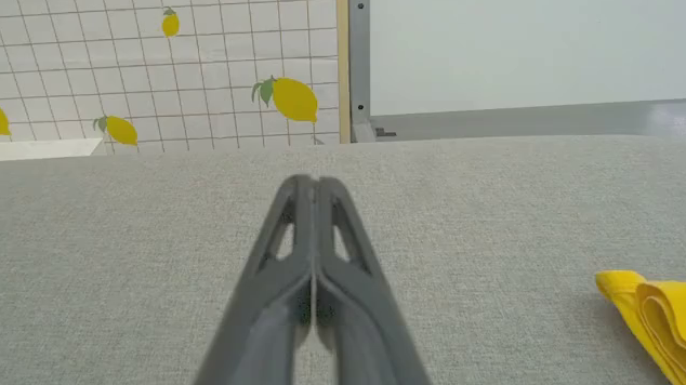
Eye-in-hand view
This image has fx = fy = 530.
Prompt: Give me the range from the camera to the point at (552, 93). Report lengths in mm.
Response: 1151 mm.

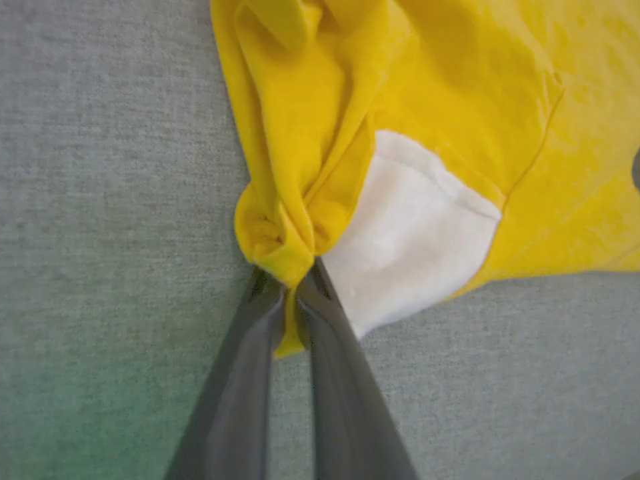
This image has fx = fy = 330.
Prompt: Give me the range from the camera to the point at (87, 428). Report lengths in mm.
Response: 78 mm.

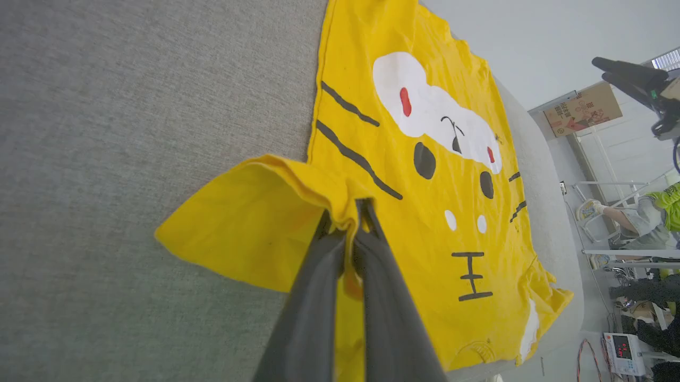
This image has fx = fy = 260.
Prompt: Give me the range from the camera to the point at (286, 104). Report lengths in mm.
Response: 161 mm.

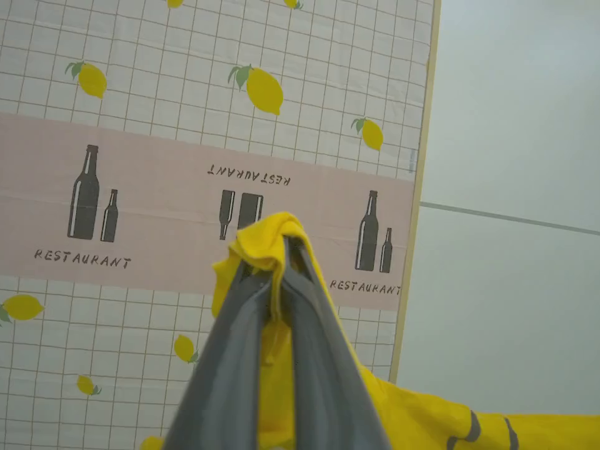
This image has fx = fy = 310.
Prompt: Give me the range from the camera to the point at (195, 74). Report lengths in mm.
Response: 574 mm.

